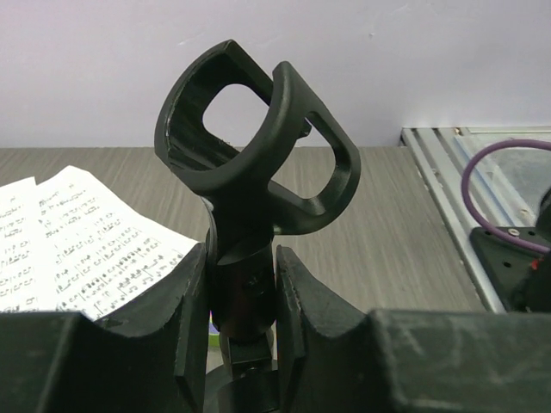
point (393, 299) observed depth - 32.6 centimeters
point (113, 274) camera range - 31.7 centimeters
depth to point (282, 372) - 11.2 centimeters
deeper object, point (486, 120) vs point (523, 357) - point (486, 120)
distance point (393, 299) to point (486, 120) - 35.6 centimeters
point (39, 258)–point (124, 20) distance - 29.9 centimeters
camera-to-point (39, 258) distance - 34.9 centimeters
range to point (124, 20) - 44.2 centimeters
